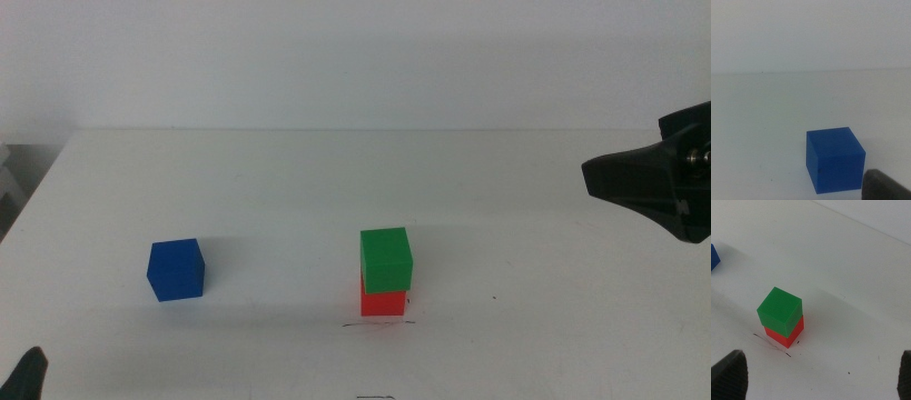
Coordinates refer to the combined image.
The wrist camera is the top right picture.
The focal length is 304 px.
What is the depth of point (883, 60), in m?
0.62
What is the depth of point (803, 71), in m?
0.64
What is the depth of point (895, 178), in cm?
35.0
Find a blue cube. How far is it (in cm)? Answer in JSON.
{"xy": [835, 159], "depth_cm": 30.8}
